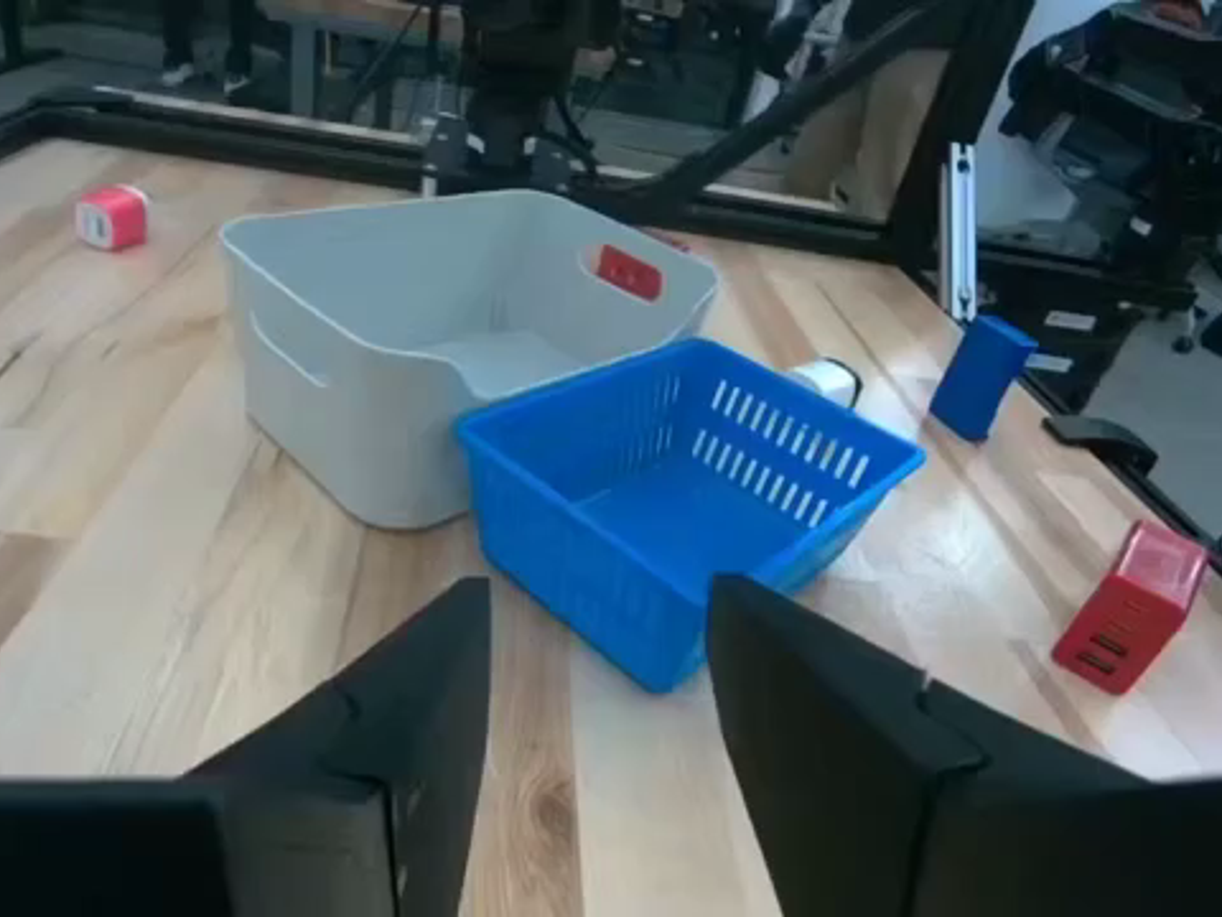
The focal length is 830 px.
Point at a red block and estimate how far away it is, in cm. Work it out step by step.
Position in the image: (1131, 615)
Edges: (1089, 680), (1180, 539)
Size in the image = √((1180 − 1089)² + (680 − 539)²) = 168 px
Actual size ≈ 6.5 cm
Depth = focal length × actual size ÷ size in the image = 830 × 6.5 ÷ 168 = 32.1 cm
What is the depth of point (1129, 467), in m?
0.469
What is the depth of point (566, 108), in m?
0.679
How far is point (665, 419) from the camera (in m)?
0.378
